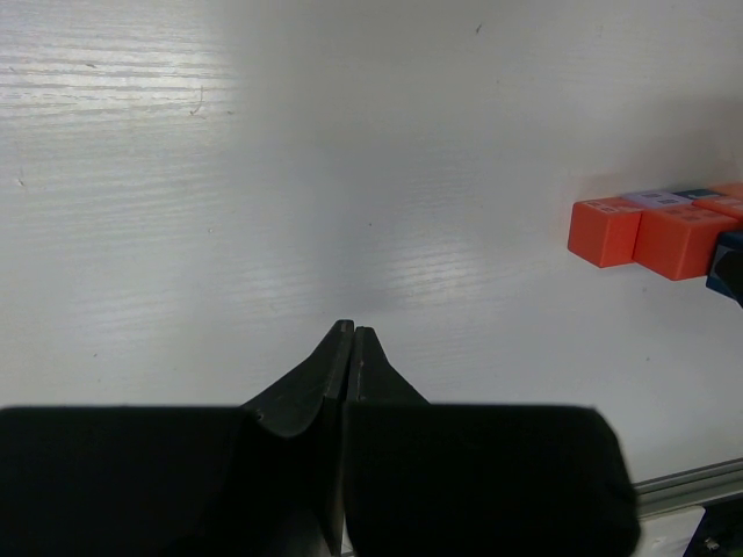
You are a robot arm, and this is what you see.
I need to line up with the dark blue block at (731, 240). How far sideways? 17.2 cm right
My fingers vs the orange block at (677, 237): how far apart, left to right? 15.4 cm right
If we only count the gripper's forward direction, how far is the dark blue block at (731, 240) from the fingertips? about 6.7 cm
